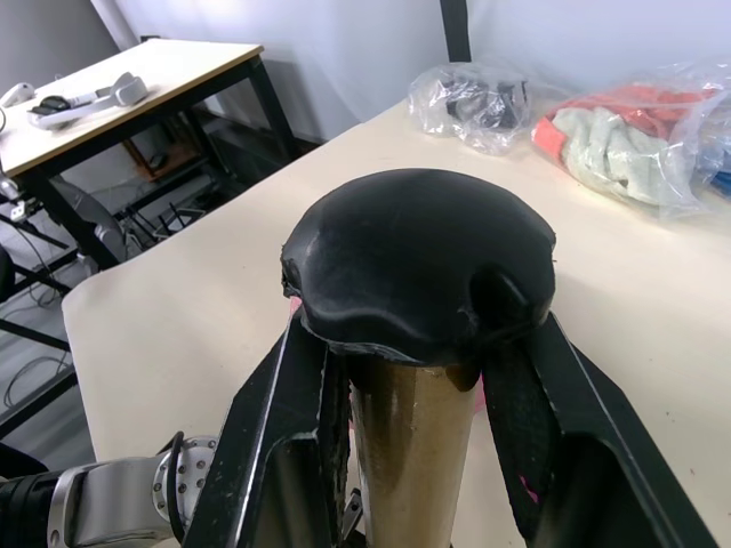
Q1. Calculate the distance from the point at (682, 161) to the point at (527, 298). (in mm) Number only.
A1. 506

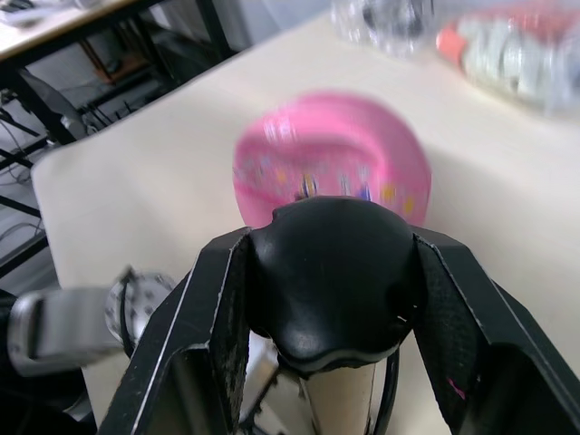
Q2. Calculate the distance from the point at (41, 38) to the point at (268, 330). (in mm) Number only.
A2. 1452

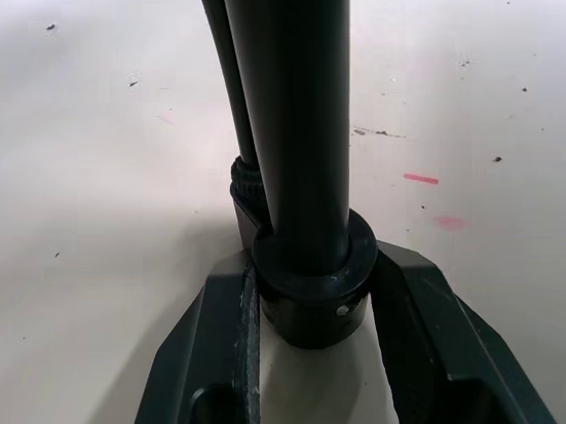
Q3. Calculate the distance from the point at (493, 157) to the point at (301, 273). (in mm) Number only.
A3. 93

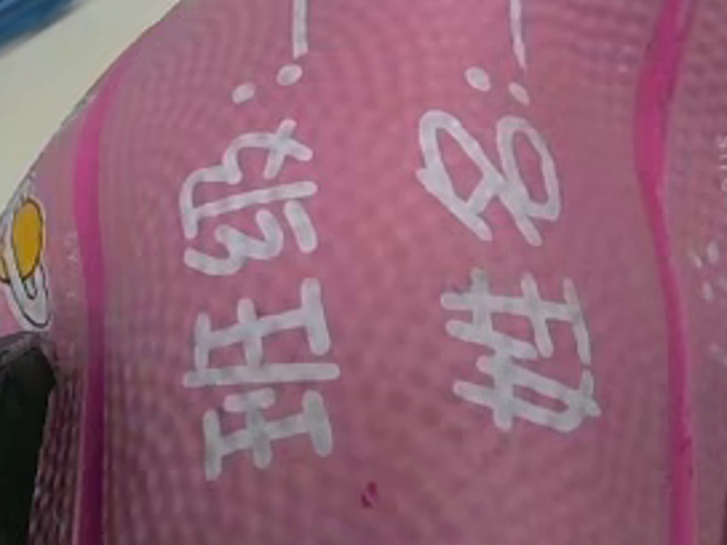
Q4. Calculate the distance from the point at (578, 201) to the point at (674, 426). (in mm) Number only.
A4. 21

